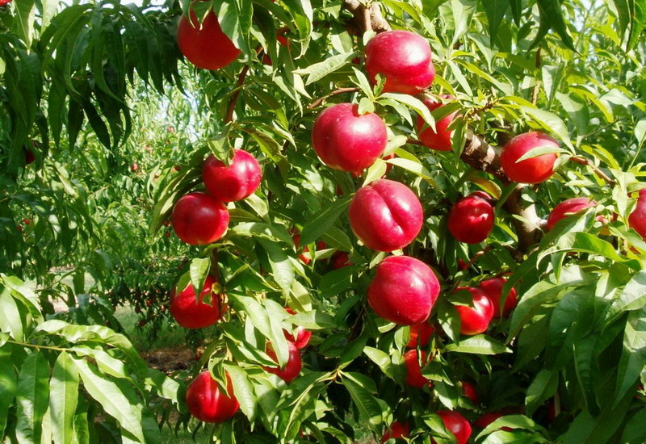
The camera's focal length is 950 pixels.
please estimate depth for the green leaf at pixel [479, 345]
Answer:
1040 mm.
